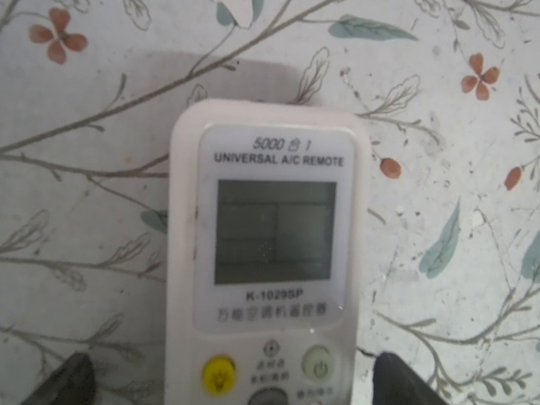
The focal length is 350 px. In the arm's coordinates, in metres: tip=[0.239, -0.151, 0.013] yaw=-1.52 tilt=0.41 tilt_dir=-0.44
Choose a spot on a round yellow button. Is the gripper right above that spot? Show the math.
Round yellow button: at (219, 369)
Where the gripper would land: (230, 374)
Offset right in the picture ≈ -0.004 m
Offset up in the picture ≈ 0.010 m
Picture right, in the arm's axes = (cos(yaw), sin(yaw)) = (cos(-1.52), sin(-1.52)) = (0.051, -0.999)
Picture up, in the arm's axes = (-sin(yaw), cos(yaw)) = (0.999, 0.051)
Move = offset right × picture right + offset up × picture up = -0.004 × (0.051, -0.999) + 0.010 × (0.999, 0.051) = (0.010, 0.005) m
New position = tip + move = (0.239, -0.151) + (0.010, 0.005) = (0.249, -0.146) m
Distance to move = √(0.010² + 0.005²) = 0.011 m
Lined up (within 0.02 m)? 0.011 < 0.02, so yes
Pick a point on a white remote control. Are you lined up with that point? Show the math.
White remote control: at (268, 167)
Where the gripper would land: (230, 374)
Offset right in the picture ≈ 0.008 m
Offset up in the picture ≈ 0.053 m
Picture right, in the arm's axes = (cos(yaw), sin(yaw)) = (cos(-1.52), sin(-1.52)) = (0.051, -0.999)
Picture up, in the arm's axes = (-sin(yaw), cos(yaw)) = (0.999, 0.051)
Move = offset right × picture right + offset up × picture up = 0.008 × (0.051, -0.999) + 0.053 × (0.999, 0.051) = (0.053, -0.005) m
New position = tip + move = (0.239, -0.151) + (0.053, -0.005) = (0.292, -0.156) m
Distance to move = √(0.053² + (-0.005)²) = 0.053 m
Lined up (within 0.02 m)? 0.053 ≥ 0.02, so no
